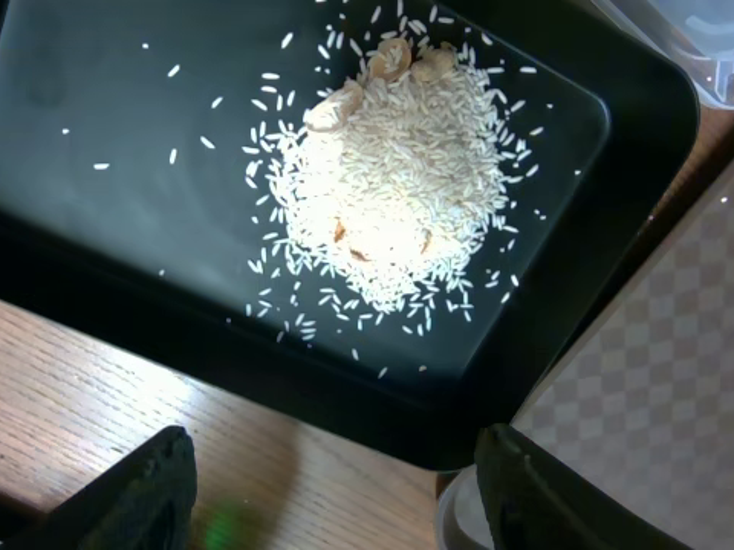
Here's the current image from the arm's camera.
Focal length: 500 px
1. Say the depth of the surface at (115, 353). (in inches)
Around 9.2 in
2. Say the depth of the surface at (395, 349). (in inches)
Around 9.7 in
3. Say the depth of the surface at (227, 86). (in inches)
Around 8.0 in
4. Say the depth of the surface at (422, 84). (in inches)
Around 8.1 in
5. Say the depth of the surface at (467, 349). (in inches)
Around 9.9 in
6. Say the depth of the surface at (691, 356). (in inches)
Around 10.5 in
